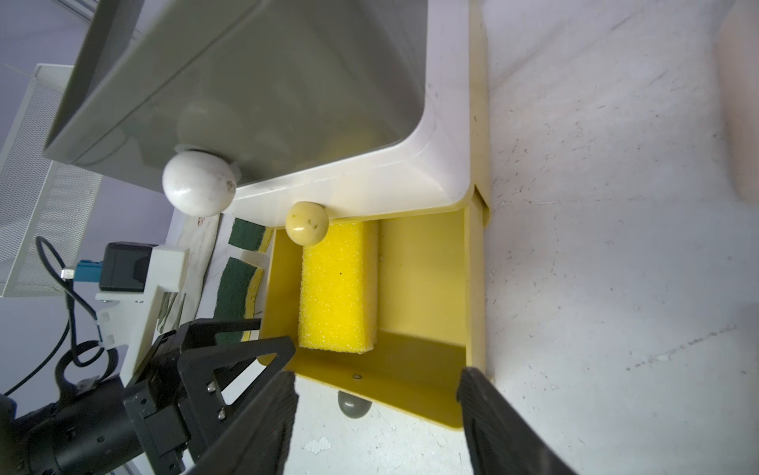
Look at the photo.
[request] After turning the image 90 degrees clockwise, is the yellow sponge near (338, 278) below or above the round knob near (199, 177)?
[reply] below
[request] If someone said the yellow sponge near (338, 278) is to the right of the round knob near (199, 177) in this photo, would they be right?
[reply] yes
